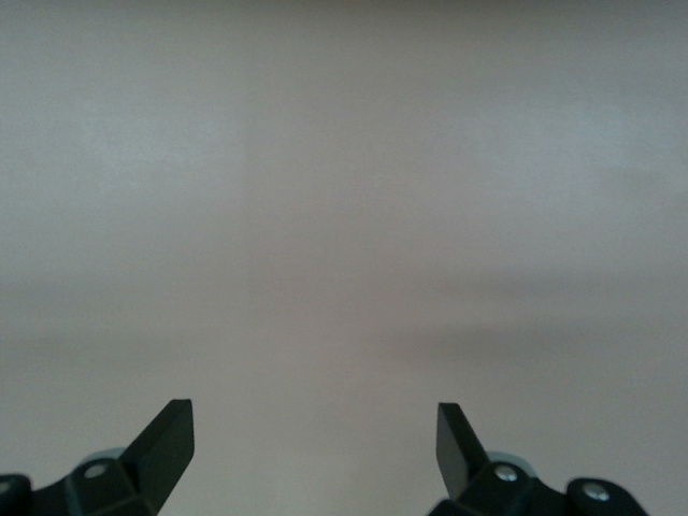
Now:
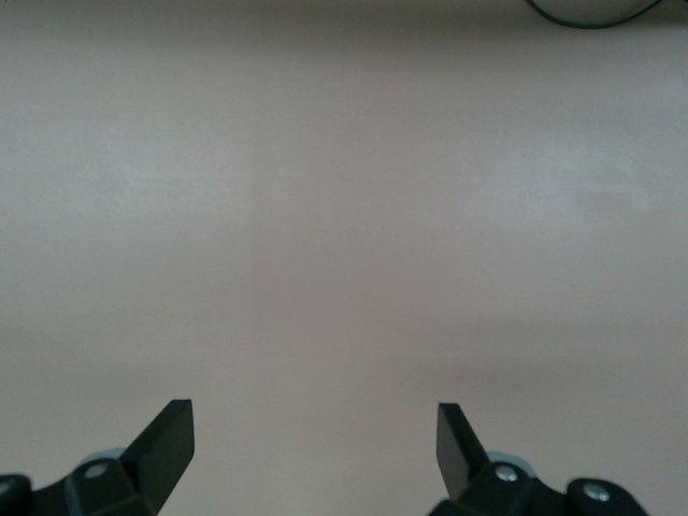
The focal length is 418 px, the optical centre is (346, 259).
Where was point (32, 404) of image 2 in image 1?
[18, 403]
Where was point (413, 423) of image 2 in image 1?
[422, 419]
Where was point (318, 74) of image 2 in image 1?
[317, 38]
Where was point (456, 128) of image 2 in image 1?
[473, 99]
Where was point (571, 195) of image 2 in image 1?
[600, 174]
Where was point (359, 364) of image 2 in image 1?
[365, 359]
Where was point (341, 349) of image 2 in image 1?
[345, 344]
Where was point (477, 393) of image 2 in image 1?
[491, 389]
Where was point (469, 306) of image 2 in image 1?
[484, 297]
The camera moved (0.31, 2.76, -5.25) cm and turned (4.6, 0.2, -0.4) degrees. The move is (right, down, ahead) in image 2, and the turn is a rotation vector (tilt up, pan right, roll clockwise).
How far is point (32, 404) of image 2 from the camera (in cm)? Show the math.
Same point in image 1: (18, 403)
Lens distortion: small
Without the rotation = (18, 403) rotated by (-4.6, -0.2, 0.4) degrees = (4, 440)
Parallax in y = 440 − 404 = 36 px
Pixels from centre = 440 − 259 = 181 px
Depth = (focal length × move down − pixels from centre × move ahead) ÷ parallax = (418 × 2.76 − 181 × (-5.25)) ÷ 36 = (1153.68 − (-950.25)) ÷ 36 = 2103.93 ÷ 36 = 58.4 cm
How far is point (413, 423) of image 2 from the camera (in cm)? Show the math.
Same point in image 1: (422, 419)
Lens distortion: small
Without the rotation = (422, 419) rotated by (-4.6, -0.2, 0.4) degrees = (422, 459)
Parallax in y = 459 − 423 = 36 px
Pixels from centre = 459 − 259 = 200 px
Depth = (focal length × move down − pixels from centre × move ahead) ÷ parallax = (418 × 2.76 − 200 × (-5.25)) ÷ 36 = (1153.68 − (-1050)) ÷ 36 = 2203.68 ÷ 36 = 61.2 cm
